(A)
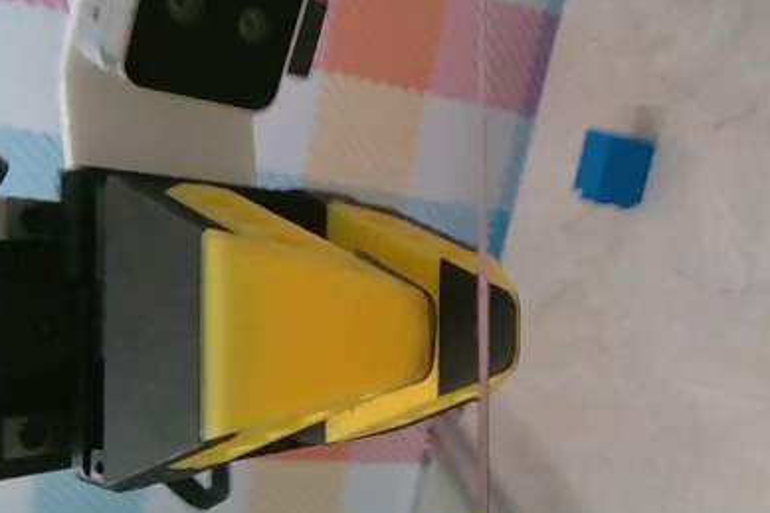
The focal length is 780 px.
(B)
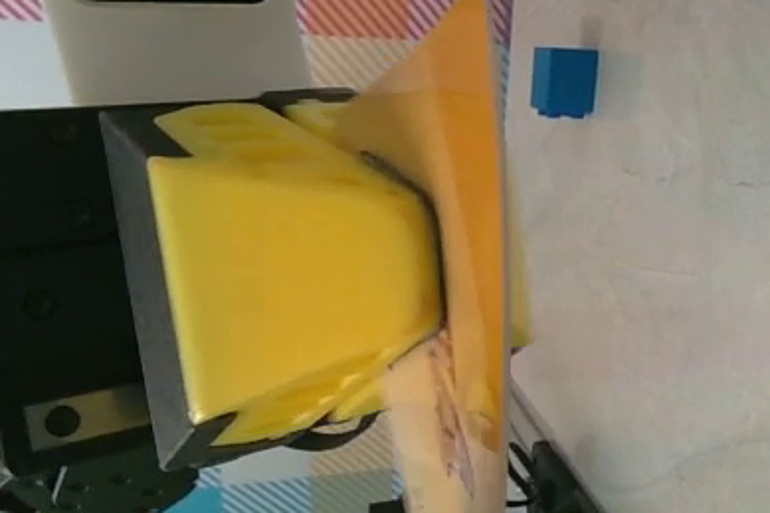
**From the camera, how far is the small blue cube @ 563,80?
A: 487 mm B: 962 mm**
A

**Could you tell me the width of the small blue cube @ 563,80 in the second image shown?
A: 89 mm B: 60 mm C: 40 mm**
C

